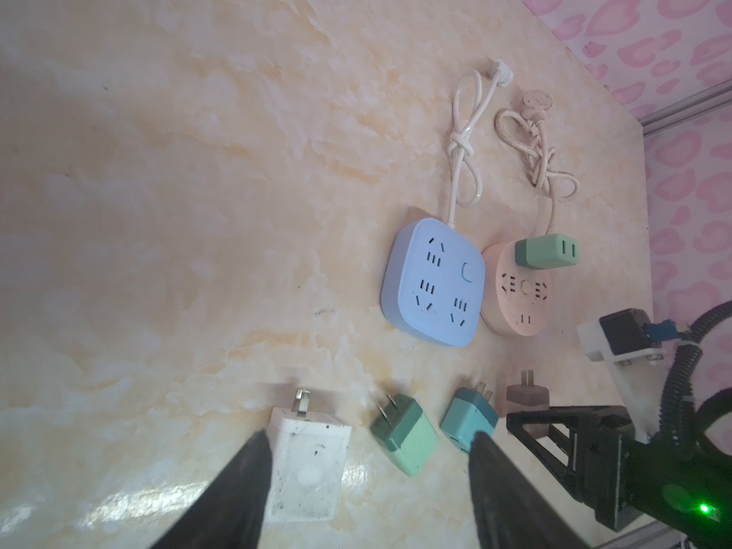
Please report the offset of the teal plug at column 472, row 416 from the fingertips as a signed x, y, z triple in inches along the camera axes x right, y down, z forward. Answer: (3.9, 2.9, 7.5)
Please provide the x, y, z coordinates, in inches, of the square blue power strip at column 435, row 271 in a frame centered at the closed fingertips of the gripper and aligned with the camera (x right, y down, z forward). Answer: (2.4, -2.1, 7.1)
